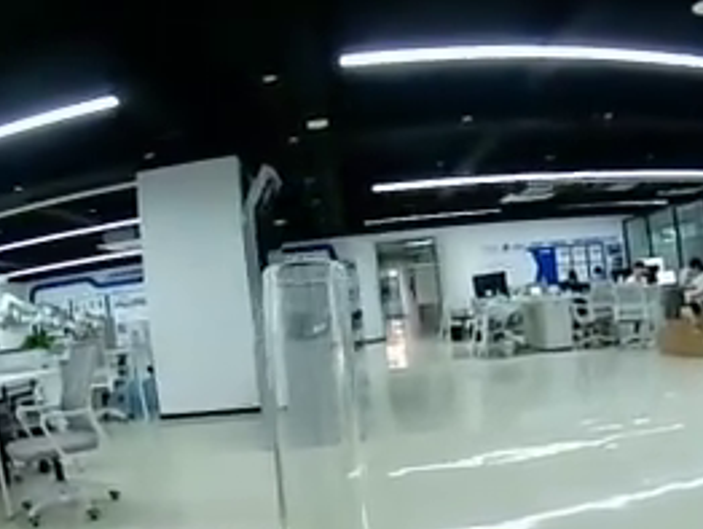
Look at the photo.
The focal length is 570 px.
The test tube @ 320,498 sits 0.08 meters from the camera.
Measured from the camera, the closer of the surface at 156,498 and the surface at 387,420 is the surface at 156,498.
Looking through the camera, the surface at 326,103 is about 4.43 meters away.
